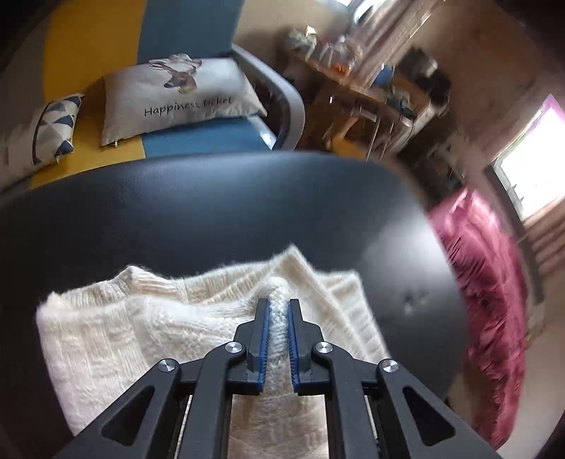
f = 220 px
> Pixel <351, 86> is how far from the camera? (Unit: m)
~0.803 m.
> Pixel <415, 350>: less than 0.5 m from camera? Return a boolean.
True
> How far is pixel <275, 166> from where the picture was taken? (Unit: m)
~0.315 m.
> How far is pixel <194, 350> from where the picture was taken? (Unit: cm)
~11.3 cm.
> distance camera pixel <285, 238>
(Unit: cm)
~26.2 cm.
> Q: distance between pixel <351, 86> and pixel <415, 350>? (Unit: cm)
~109.5 cm.
